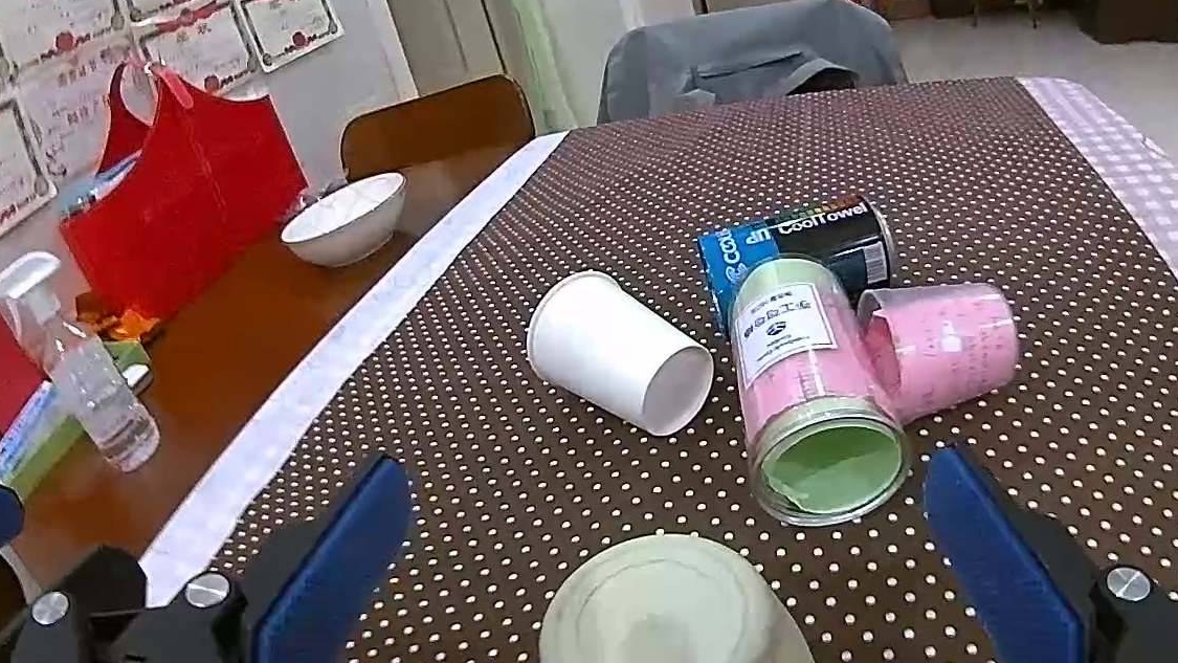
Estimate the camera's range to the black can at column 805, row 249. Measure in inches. 14.3 in
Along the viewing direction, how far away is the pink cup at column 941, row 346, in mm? 275 mm
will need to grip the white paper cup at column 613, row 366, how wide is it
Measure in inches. 2.3 in
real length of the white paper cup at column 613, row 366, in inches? 4.1 in
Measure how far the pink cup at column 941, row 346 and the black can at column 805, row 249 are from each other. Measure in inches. 4.3 in
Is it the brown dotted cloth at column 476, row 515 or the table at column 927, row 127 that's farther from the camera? The table
